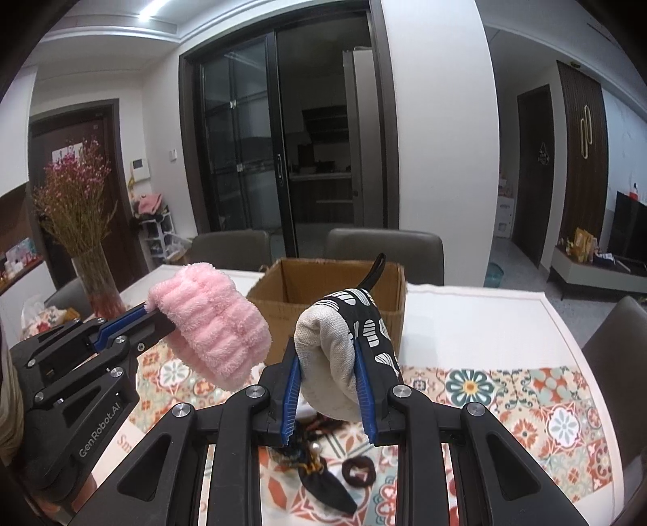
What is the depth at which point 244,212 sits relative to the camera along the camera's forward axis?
1767 mm

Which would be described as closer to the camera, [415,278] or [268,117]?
[415,278]

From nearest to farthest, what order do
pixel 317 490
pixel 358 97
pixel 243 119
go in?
1. pixel 317 490
2. pixel 358 97
3. pixel 243 119

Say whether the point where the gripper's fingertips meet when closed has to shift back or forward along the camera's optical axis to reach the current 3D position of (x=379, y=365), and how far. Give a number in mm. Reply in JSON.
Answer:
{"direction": "back", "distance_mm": 36}

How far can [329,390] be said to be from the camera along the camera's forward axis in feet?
0.378

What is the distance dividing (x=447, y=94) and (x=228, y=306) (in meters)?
1.443

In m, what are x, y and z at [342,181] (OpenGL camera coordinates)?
(0.201, 1.314, -3.206)

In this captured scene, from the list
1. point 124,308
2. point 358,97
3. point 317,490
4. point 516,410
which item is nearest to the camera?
point 317,490

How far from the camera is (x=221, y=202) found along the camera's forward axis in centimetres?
179.0

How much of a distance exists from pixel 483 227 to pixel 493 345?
1.077 m

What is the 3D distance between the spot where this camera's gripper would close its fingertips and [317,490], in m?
0.216

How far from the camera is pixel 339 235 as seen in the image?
2.482 ft

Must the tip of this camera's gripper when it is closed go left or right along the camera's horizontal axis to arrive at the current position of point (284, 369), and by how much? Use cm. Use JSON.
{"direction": "left", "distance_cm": 1.7}

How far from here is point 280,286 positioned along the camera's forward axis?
0.474 m

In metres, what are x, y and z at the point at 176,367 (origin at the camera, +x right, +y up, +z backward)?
(-0.308, -0.180, -0.419)

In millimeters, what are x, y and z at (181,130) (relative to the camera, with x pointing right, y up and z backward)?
(-1125, 1141, -1425)

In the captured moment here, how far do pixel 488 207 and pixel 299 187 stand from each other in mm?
2760

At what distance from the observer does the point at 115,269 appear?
155.1 cm

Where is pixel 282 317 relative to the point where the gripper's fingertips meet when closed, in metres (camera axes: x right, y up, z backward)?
(-0.065, -0.018, -0.217)

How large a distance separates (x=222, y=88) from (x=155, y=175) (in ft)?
3.170

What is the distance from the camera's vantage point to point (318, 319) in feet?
0.320

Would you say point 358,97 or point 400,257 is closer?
point 400,257

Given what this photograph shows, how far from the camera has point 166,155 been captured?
61.45 inches

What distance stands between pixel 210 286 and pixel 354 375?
101 millimetres

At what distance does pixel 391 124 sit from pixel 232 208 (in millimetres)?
1302

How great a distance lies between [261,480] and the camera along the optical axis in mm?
235

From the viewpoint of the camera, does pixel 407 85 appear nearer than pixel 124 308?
No
